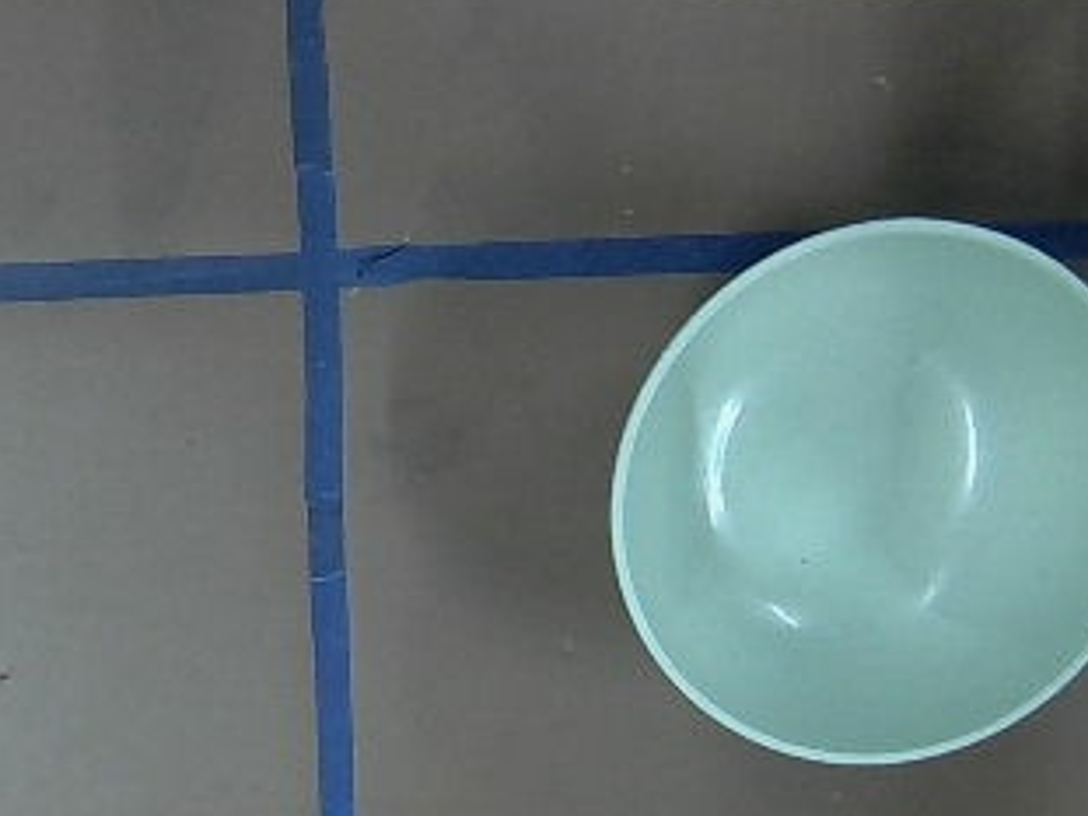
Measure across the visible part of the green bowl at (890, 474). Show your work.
True size ~ 13.5 cm
Opposite edges: (886, 222), (886, 761)
Size in the image = 761 - 222 = 539 px
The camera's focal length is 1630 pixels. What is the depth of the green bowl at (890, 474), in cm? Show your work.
Depth = focal length * true size / size in the image = 1630 * 13.5 / 539 = 40.8 cm
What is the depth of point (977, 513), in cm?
44.2
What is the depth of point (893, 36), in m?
0.425
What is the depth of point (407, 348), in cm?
44.2
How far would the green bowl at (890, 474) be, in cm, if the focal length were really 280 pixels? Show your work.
Depth = focal length * true size / size in the image = 280 * 13.5 / 539 = 7.0 cm
